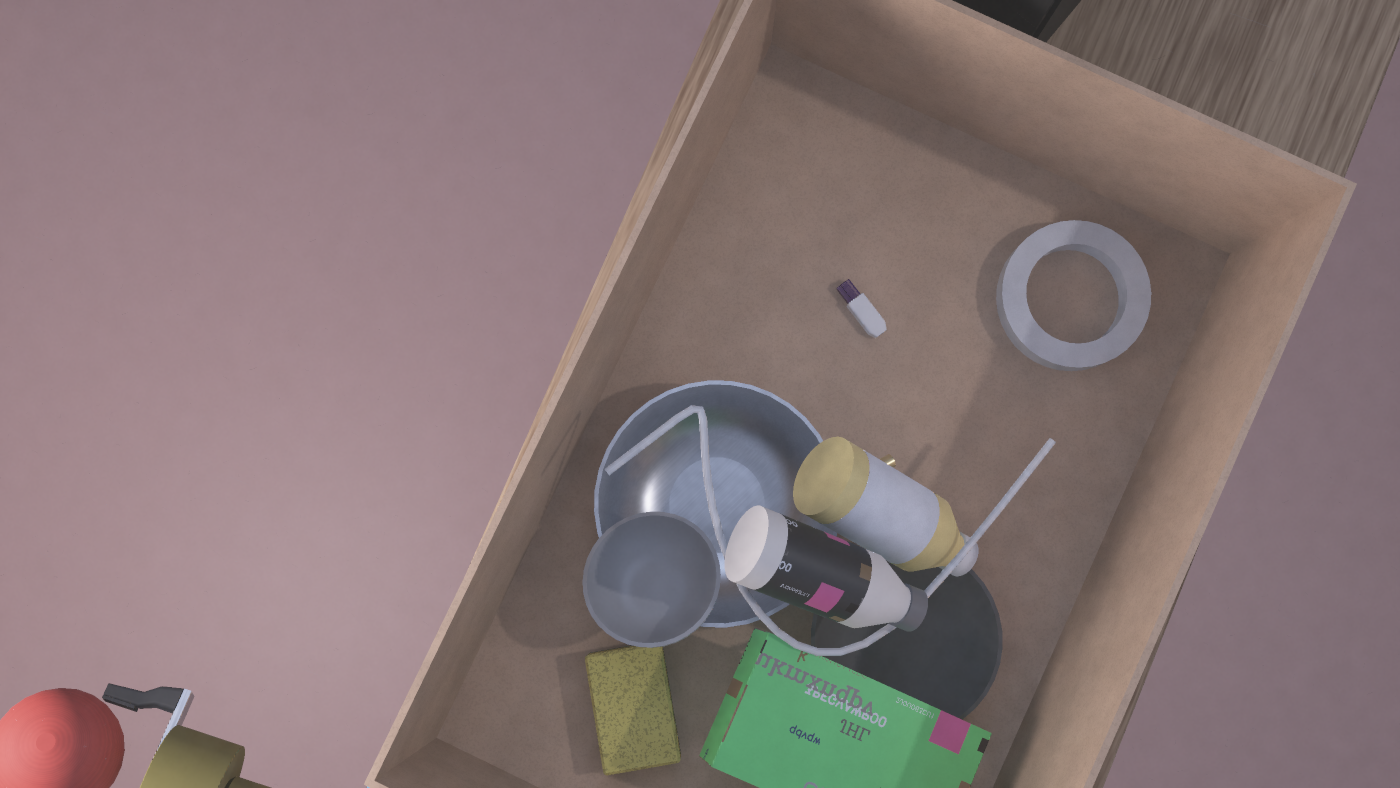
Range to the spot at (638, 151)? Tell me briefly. I'd say 203.7 centimeters.
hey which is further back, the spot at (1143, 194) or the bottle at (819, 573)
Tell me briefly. That's the spot at (1143, 194).
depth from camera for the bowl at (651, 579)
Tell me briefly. Around 110.5 centimeters.
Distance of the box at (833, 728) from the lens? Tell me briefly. It's 105.1 centimeters away.
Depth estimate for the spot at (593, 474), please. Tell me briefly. 116.8 centimeters or so.
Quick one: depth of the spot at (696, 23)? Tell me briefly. The camera is 205.5 centimeters from the spot at (696, 23).
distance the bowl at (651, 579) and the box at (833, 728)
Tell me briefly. About 16.7 centimeters, straight-line.
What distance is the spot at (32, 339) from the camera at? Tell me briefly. 201.5 centimeters.
